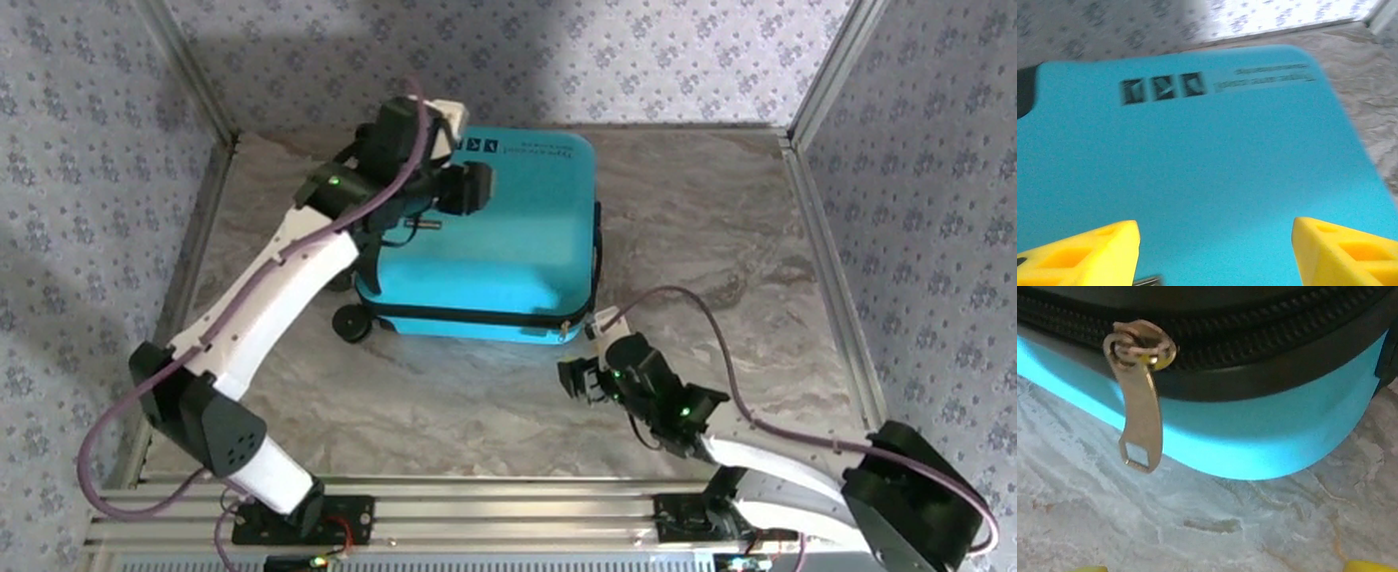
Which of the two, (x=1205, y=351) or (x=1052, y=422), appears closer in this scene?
(x=1205, y=351)

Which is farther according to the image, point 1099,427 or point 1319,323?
point 1099,427

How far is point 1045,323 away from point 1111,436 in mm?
113

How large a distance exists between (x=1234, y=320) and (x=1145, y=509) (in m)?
0.120

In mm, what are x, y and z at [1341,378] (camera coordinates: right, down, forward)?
(34, -13, 99)

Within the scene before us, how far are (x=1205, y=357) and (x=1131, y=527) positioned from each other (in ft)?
0.379

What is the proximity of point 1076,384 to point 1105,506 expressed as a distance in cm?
7.0

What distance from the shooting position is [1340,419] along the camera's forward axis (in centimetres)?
12.3

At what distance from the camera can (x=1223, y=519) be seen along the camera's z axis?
16.3 cm

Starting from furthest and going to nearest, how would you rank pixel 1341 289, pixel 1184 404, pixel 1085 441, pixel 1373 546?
pixel 1085 441 > pixel 1373 546 > pixel 1184 404 > pixel 1341 289

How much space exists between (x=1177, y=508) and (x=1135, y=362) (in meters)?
0.106

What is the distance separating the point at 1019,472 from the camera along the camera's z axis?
7.67 inches

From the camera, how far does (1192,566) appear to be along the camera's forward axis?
6.15 inches

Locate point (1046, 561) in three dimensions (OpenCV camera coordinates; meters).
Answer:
(-0.069, 0.057, 0.170)

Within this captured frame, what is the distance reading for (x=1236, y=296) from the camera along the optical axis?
66mm

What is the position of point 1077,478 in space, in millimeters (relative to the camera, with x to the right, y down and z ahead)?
(-61, 23, 187)

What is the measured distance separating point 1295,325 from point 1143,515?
12.2 cm

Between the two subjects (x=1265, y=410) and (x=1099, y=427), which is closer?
(x=1265, y=410)

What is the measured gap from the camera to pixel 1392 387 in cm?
17.6

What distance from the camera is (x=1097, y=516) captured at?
0.575 ft

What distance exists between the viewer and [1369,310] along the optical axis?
0.075m

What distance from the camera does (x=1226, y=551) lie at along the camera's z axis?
15.6 cm

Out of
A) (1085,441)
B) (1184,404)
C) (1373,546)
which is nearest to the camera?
(1184,404)
